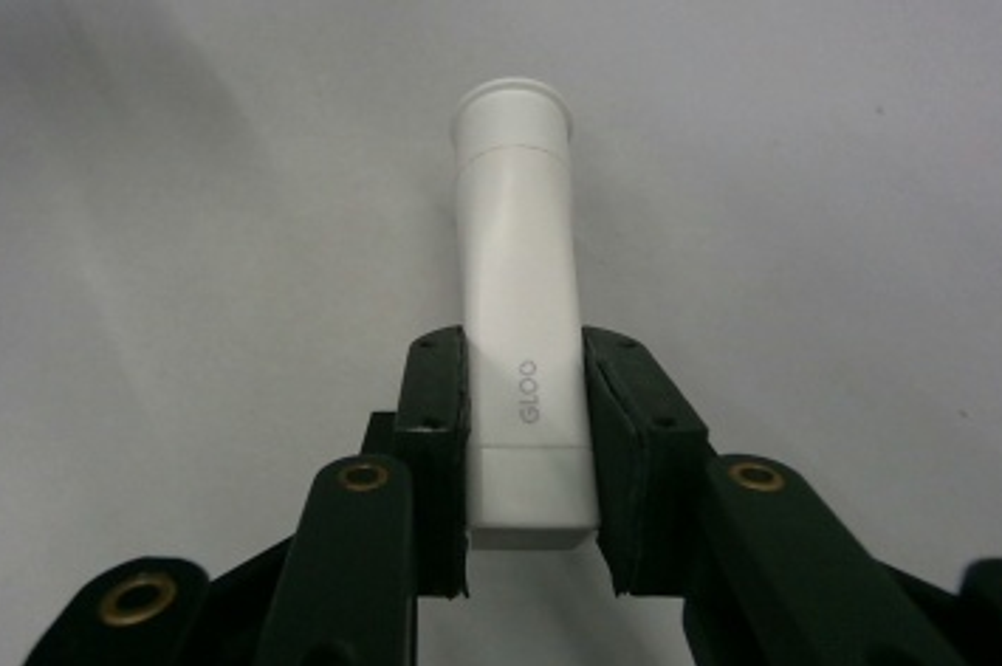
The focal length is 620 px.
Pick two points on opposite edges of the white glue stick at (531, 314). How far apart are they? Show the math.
Real span ≈ 1.5 cm
Edges: (466, 317), (576, 312)
Apparent span = √((576 - 466)² + (317 - 312)²) = 110 px
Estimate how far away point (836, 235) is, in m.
0.145
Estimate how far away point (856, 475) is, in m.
0.120
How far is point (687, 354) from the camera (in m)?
0.134
